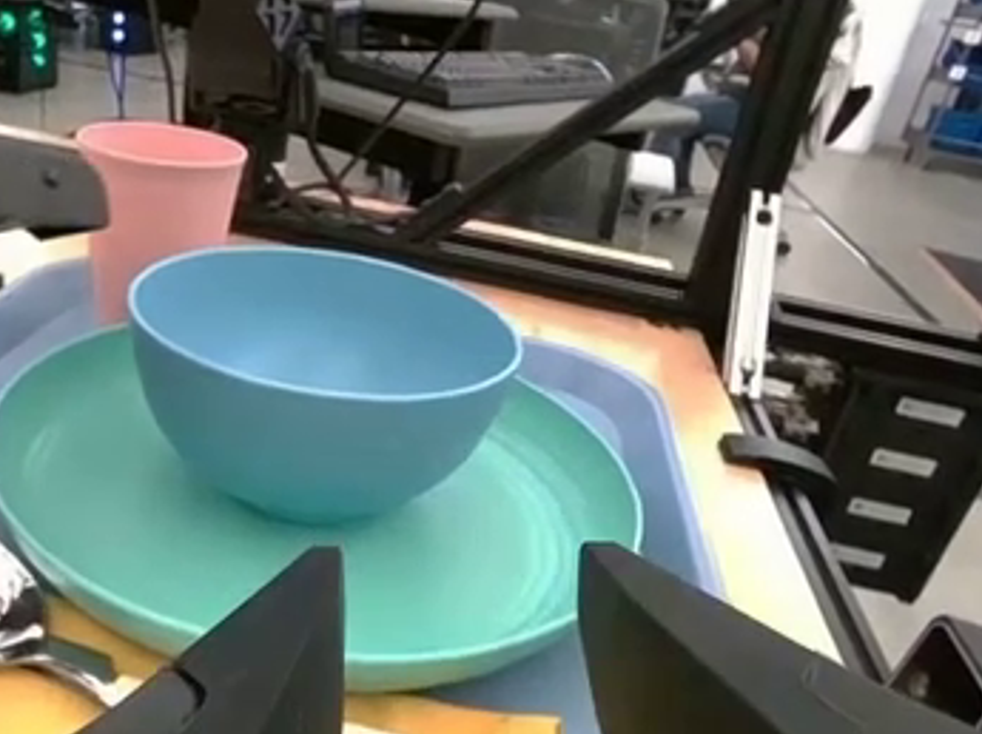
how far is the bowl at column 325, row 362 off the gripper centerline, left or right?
From here, 3 centimeters to the left.
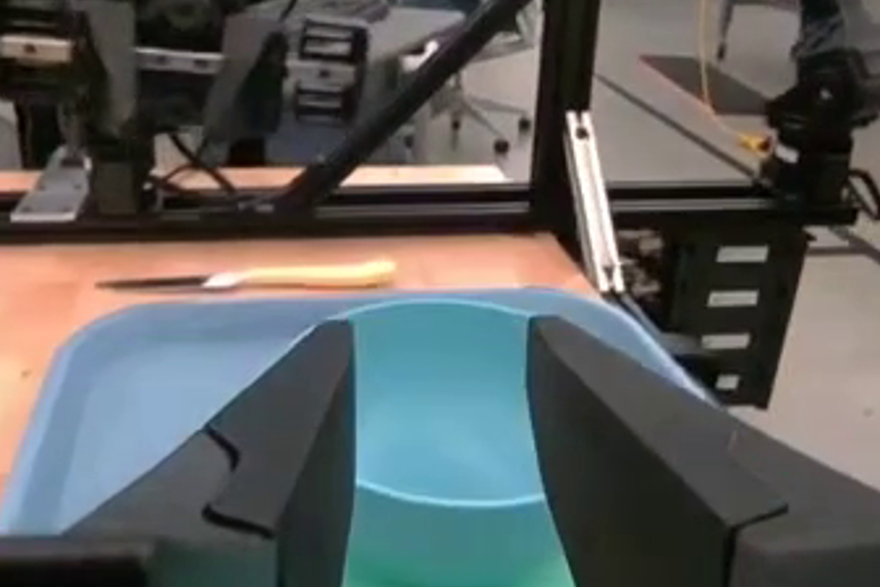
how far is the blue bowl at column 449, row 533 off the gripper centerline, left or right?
From here, 2 centimeters to the right.
